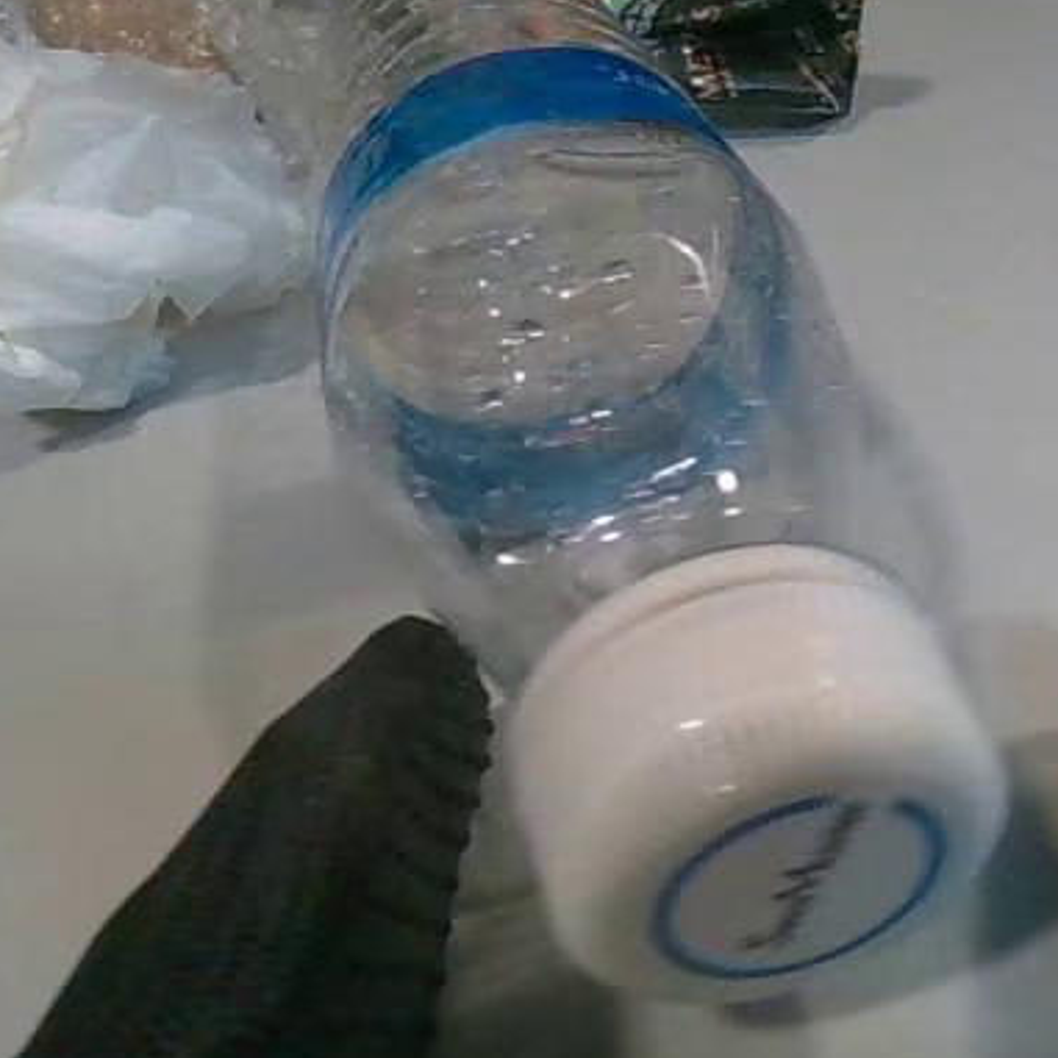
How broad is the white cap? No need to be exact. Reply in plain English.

Measured across, the white cap comes to 3 cm.

